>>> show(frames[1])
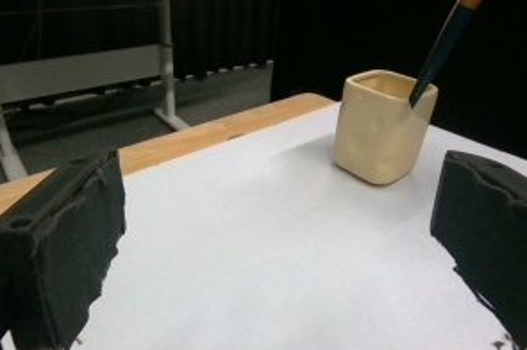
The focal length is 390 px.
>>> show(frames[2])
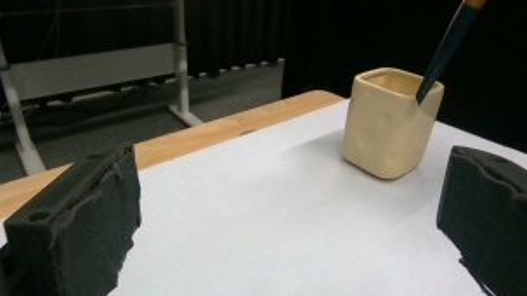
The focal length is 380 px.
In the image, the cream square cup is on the right.
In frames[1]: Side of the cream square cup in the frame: right.
